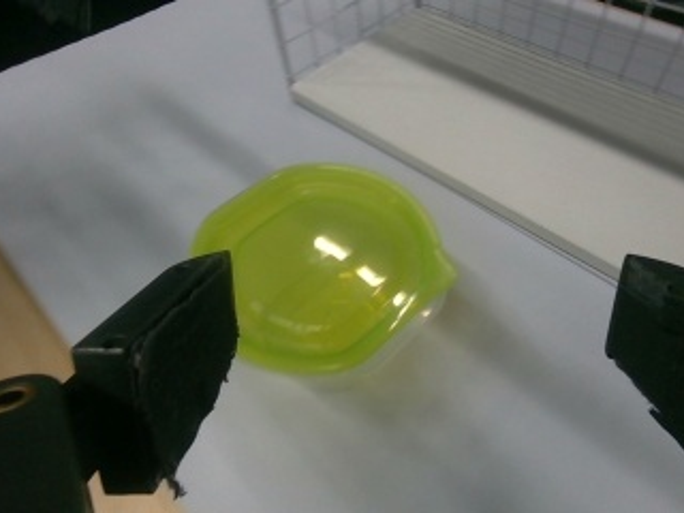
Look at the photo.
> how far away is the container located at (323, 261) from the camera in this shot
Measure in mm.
203
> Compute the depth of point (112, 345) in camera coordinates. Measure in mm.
60
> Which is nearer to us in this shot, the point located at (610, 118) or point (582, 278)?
point (582, 278)
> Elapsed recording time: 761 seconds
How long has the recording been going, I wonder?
The recording has been going for 761 seconds.
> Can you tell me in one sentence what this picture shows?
A plastic container with a translucent lid sits on a pale surface between two dark gripper fingers, with a wire-sided object behind it.
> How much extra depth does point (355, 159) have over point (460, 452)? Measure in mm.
118
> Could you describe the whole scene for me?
A plastic container with a shiny, see-through lid rests on a pale surface, with dark gripper fingers reaching in from both sides. Behind it, at the upper right, is a white flat base with a wire grid along its edges. A strip of light wood-coloured surface shows at the lower left.
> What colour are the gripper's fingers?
Black or very dark
